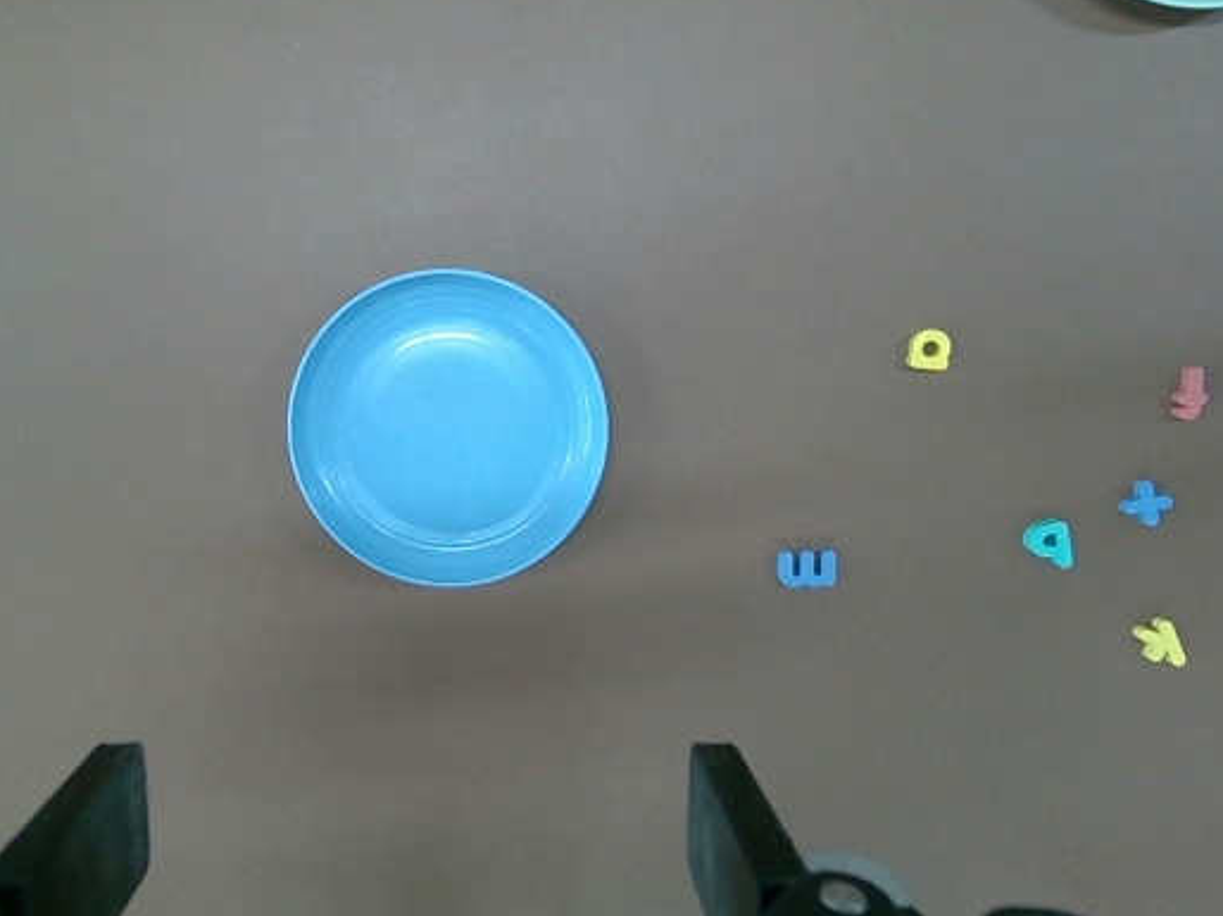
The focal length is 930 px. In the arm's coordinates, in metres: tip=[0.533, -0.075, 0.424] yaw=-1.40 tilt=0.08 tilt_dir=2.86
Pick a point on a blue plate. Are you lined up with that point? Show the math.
Blue plate: at (448, 422)
Where the gripper would land: (484, 408)
Gap right in the picture ≈ -0.024 m
Gap up in the picture ≈ -0.009 m
Picture right, in the arm's axes = (cos(yaw), sin(yaw)) = (cos(-1.40), sin(-1.40)) = (0.170, -0.985)
Picture up, in the arm's axes = (-sin(yaw), cos(yaw)) = (0.985, 0.170)
Move = gap right × picture right + gap up × picture up = -0.024 × (0.170, -0.985) + (-0.009) × (0.985, 0.170) = (-0.013, 0.022) m
New position = tip + move = (0.533, -0.075) + (-0.013, 0.022) = (0.520, -0.053) m
Distance to move = √((-0.013)² + 0.022²) = 0.026 m
Lined up (within 0.02 m)? 0.026 ≥ 0.02, so no
